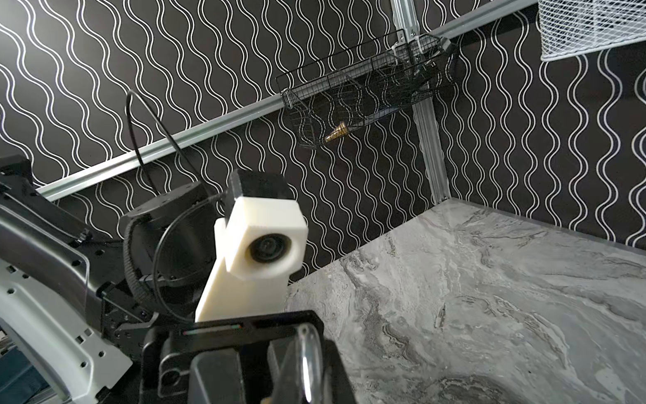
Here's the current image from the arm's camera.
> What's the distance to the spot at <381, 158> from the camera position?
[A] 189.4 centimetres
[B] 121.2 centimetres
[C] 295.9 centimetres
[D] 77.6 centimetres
D
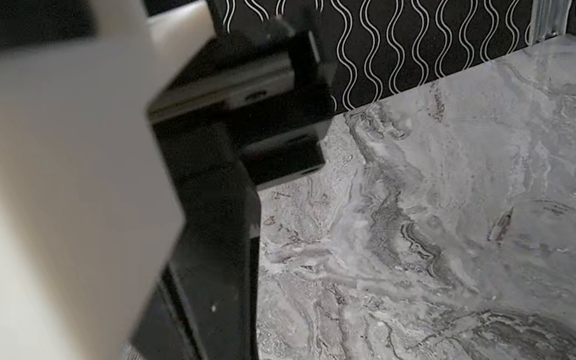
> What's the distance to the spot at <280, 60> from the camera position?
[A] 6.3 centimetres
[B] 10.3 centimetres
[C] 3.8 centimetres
B
